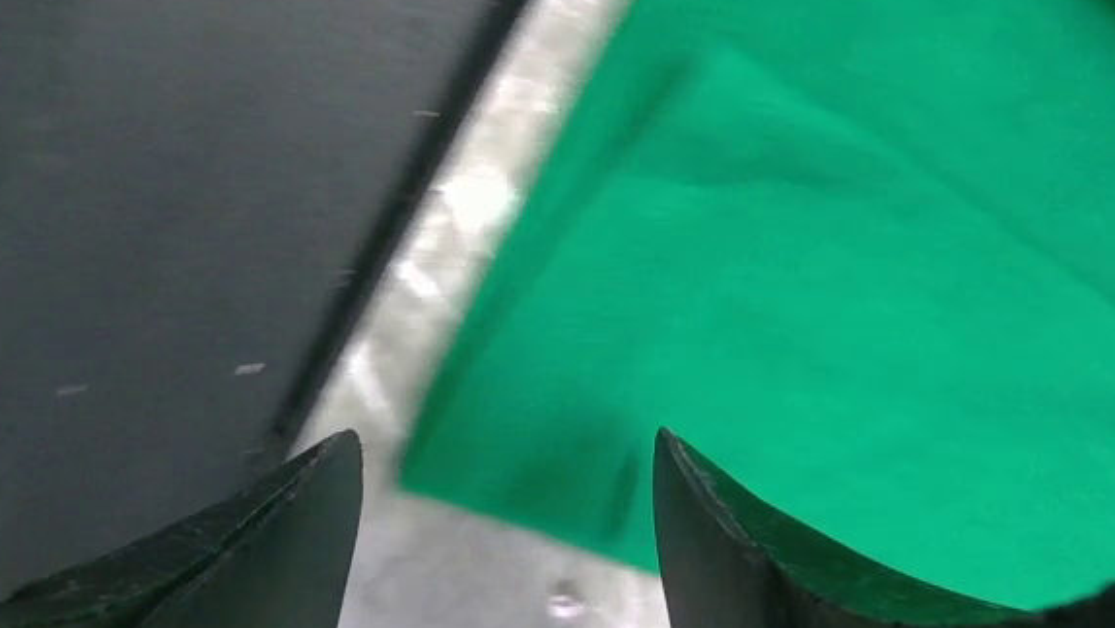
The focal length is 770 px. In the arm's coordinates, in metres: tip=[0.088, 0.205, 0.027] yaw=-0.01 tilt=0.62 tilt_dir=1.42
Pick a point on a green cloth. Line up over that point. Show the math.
Green cloth: at (822, 238)
Going straight down, the gripper lands at: (498, 419)
Gap right in the image ≈ 0.070 m
Gap up in the image ≈ 0.039 m
Image right, in the arm's axes = (cos(yaw), sin(yaw)) = (cos(-0.01), sin(-0.01)) = (1.000, -0.010)
Image up, in the arm's axes = (-sin(yaw), cos(yaw)) = (0.010, 1.000)
Move = gap right × image right + gap up × image up = 0.070 × (1.000, -0.010) + 0.039 × (0.010, 1.000) = (0.070, 0.038) m
Target = tip + move = (0.088, 0.205) + (0.070, 0.038) = (0.158, 0.243) m
Distance to move = √(0.070² + 0.038²) = 0.080 m
Already lined up (within 0.02 m)? 0.080 ≥ 0.02, so no
